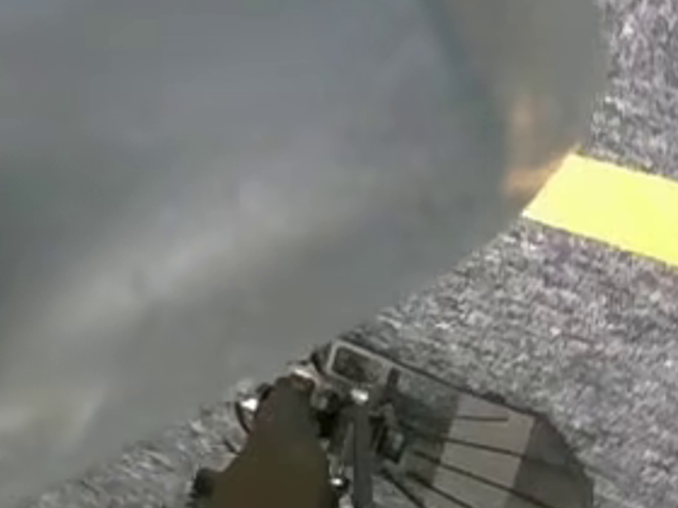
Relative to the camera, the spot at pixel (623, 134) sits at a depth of 70.3 centimeters.
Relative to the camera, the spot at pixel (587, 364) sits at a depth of 72.4 centimeters.
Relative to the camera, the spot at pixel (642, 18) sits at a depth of 69.3 centimeters.
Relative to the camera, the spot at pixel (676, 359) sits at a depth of 70.5 centimeters.
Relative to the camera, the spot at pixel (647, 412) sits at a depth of 71.4 centimeters.
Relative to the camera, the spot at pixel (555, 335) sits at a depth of 73.0 centimeters.
